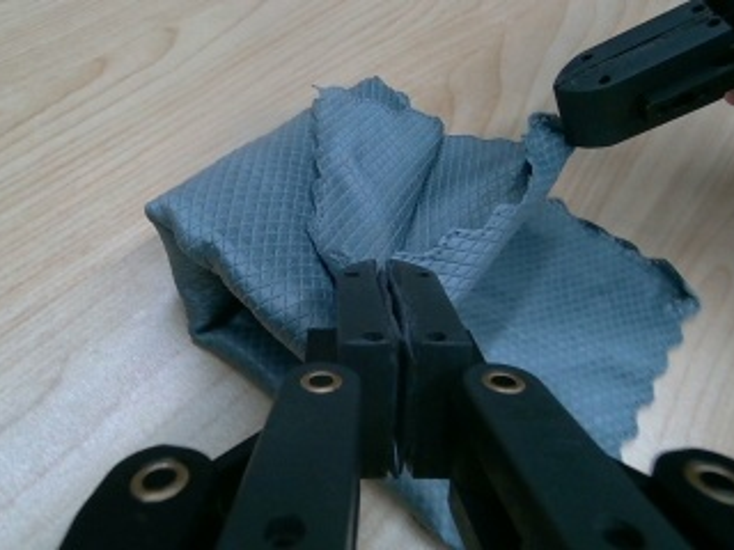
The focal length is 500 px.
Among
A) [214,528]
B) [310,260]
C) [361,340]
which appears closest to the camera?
[214,528]

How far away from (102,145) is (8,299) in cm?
6.1

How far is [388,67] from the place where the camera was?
0.712 feet

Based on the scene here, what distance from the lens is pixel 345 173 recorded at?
12.9 centimetres

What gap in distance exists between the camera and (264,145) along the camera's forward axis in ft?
0.401

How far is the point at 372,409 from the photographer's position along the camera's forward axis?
0.077 metres

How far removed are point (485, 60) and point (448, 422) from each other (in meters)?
0.205

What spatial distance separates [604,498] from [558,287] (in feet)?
0.399

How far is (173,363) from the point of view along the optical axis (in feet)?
0.425

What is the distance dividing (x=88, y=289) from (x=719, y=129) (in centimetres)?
27.8

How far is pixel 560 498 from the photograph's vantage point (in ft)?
0.169

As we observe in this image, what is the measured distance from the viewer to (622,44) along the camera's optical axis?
142 millimetres

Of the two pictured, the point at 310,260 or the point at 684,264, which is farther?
the point at 684,264

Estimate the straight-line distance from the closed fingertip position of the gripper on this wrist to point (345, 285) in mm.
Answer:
21

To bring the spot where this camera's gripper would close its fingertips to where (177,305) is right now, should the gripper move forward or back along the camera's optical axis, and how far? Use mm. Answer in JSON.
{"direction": "forward", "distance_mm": 25}

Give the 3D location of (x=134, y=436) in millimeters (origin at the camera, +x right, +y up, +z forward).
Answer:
(-57, -40, 118)

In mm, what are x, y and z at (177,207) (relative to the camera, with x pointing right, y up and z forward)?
(-38, 13, 97)

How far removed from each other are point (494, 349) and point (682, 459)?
0.084m

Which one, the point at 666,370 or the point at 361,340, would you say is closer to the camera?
the point at 361,340

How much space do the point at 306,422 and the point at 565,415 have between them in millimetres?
33

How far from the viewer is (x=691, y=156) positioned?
22.9 cm

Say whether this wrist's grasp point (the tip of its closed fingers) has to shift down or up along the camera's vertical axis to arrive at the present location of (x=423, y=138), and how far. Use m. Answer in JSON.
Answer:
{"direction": "up", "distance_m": 0.053}

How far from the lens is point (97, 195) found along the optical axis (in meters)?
0.151

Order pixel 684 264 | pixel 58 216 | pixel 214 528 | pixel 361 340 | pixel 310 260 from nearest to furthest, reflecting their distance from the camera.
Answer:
pixel 214 528 → pixel 361 340 → pixel 310 260 → pixel 58 216 → pixel 684 264

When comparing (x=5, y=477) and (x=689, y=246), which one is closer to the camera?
(x=5, y=477)

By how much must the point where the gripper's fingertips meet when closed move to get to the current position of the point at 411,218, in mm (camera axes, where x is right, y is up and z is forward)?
(11, 24, 37)

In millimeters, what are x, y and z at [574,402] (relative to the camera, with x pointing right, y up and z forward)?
(57, -35, 140)
